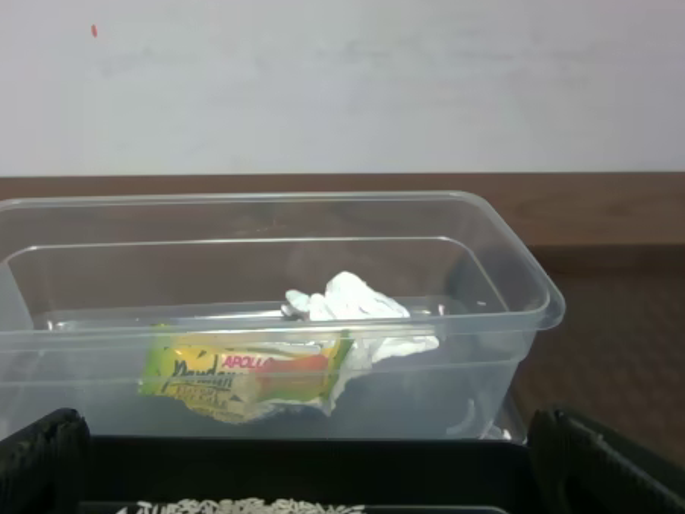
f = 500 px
Seen from the camera, the surface at (684, 387) lies at a depth of 33.8cm.
The surface at (316, 175) has a depth from the camera of 61.7cm.
The depth of the surface at (632, 482) is 7.1cm.
Judging by eye, the surface at (331, 383) is 24.7cm from the camera.
Seen from the camera, the surface at (451, 368) lies at a depth of 24.7cm.
The distance of the surface at (684, 387) from the surface at (385, 28) is about 43.1cm.
